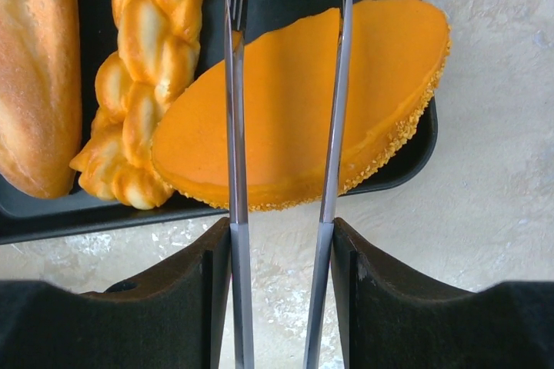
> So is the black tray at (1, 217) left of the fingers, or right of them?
left
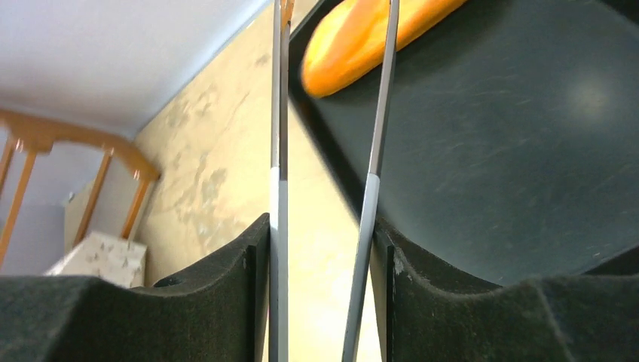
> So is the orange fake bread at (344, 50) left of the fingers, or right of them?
right
